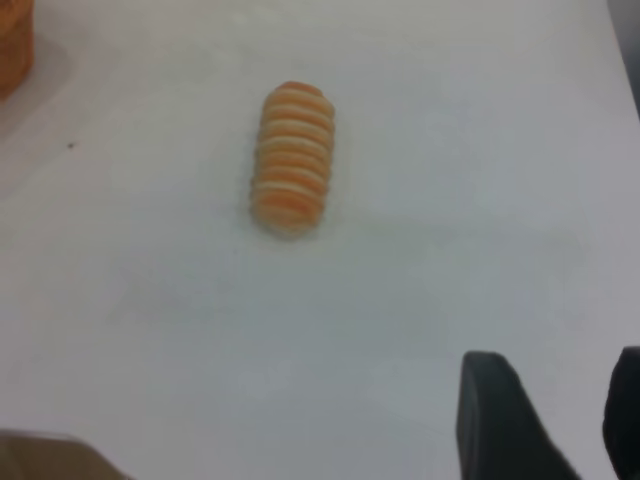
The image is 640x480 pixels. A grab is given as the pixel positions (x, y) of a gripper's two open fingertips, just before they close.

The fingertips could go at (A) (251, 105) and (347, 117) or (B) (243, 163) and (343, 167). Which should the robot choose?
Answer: B

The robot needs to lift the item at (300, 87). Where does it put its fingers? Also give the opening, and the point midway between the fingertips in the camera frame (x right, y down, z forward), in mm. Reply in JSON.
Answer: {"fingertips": [[243, 156], [343, 166]], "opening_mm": 85, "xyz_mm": [-18, -71, 516]}

